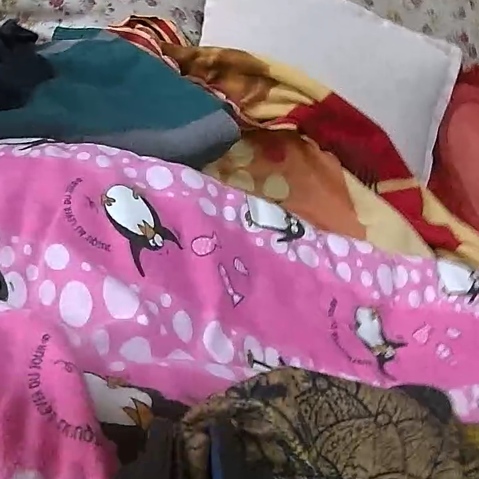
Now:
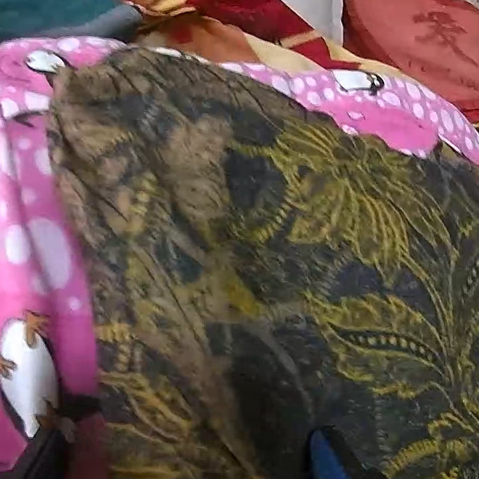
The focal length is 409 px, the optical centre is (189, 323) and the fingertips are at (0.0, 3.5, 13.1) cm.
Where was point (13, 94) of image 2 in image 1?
[86, 275]
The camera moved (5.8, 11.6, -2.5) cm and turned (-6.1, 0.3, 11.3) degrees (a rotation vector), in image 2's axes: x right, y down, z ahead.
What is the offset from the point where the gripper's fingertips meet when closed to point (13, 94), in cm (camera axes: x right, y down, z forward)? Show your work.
Match in image 1: (86, 275)
Lens distortion: too large to triangulate
Depth by eye ≈ 22.2 cm
Right of the camera ≈ -11.6 cm
Down from the camera ≈ -15.1 cm
From the fingertips = (right, down, depth) − fingertips = (-11.6, -15.1, 22.2) − (0.0, 3.5, 13.1) = (-11.6, -18.6, 9.1) cm
Between the fingers? no
